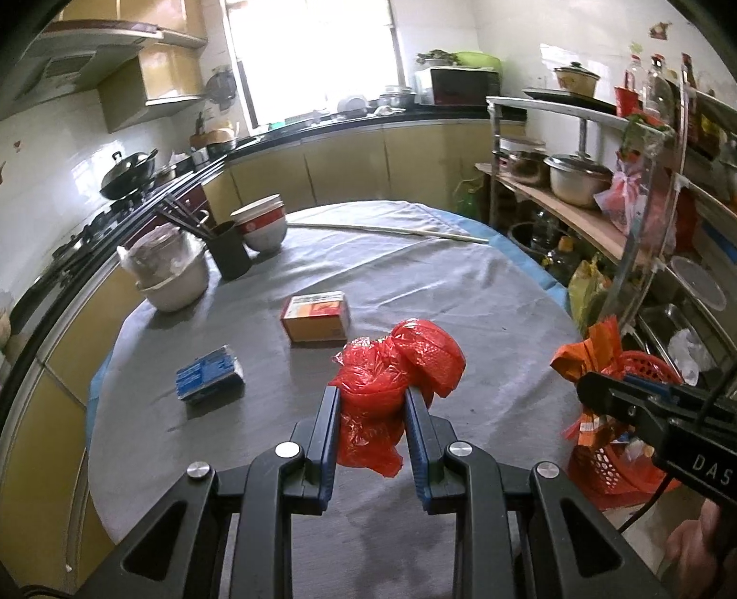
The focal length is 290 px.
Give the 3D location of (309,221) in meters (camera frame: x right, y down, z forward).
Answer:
(-0.151, -0.201, 0.723)

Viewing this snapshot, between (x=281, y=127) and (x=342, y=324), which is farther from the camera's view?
(x=281, y=127)

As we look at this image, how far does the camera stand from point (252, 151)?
137.3cm

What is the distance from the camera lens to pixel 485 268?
456 mm

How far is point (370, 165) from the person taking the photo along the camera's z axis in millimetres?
1482

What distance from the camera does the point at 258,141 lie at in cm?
142.6

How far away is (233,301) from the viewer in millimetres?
503

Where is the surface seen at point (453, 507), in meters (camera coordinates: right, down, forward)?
(0.023, 0.056, 0.063)

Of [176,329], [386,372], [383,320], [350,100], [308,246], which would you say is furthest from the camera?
[350,100]

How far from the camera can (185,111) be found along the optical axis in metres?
1.49

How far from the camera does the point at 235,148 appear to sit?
1.61 m

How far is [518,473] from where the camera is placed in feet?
0.22

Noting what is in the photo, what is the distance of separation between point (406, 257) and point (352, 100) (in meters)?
1.34

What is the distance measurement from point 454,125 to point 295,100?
116.4cm

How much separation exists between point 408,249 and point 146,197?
1113 mm

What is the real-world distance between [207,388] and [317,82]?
2152mm

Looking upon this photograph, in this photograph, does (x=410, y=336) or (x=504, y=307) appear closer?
(x=410, y=336)

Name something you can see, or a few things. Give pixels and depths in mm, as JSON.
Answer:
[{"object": "shiny blue packet", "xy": [210, 374], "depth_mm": 321}, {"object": "cardboard box", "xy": [316, 318], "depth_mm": 366}, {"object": "pots", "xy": [577, 178], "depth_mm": 622}, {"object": "crumpled red bag", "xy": [394, 374], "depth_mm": 120}]
